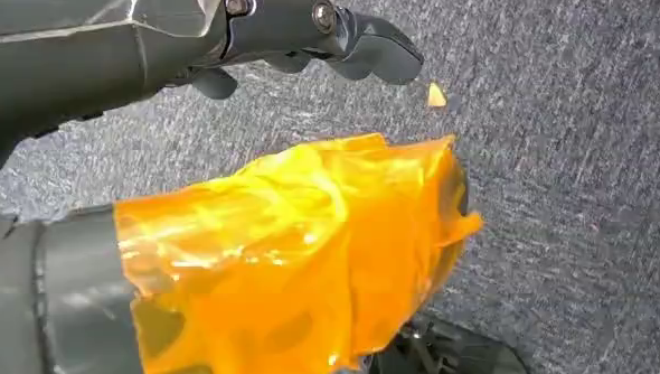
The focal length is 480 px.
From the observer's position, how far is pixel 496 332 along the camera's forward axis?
1.968 feet

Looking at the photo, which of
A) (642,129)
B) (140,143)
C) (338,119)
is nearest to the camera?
(642,129)

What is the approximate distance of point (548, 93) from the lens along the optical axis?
595 mm

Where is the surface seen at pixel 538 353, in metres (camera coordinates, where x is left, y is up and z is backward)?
(-0.244, -0.196, -0.577)

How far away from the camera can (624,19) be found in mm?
566

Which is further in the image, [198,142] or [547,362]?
[198,142]

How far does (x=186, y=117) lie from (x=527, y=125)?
1.889ft

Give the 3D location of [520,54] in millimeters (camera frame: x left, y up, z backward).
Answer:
(-237, 166, -614)

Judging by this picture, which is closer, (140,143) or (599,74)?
(599,74)

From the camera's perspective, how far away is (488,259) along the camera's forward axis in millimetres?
610

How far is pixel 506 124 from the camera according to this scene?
614 millimetres

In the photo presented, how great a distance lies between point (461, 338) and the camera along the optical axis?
0.609 m

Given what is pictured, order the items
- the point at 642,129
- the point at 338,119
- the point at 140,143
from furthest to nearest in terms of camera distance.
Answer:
the point at 140,143 → the point at 338,119 → the point at 642,129

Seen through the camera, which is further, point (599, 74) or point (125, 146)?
point (125, 146)

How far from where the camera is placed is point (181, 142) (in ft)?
2.857

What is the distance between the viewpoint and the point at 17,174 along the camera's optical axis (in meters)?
1.102

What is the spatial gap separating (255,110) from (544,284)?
50.1cm

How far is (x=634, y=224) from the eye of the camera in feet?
1.785

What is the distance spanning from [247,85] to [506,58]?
411 millimetres

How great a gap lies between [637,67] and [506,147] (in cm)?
16.1

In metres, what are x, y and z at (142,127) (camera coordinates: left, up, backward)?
(0.369, 0.118, -0.918)

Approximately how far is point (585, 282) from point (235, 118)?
1.870 ft

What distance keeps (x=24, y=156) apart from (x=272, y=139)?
2.330 feet
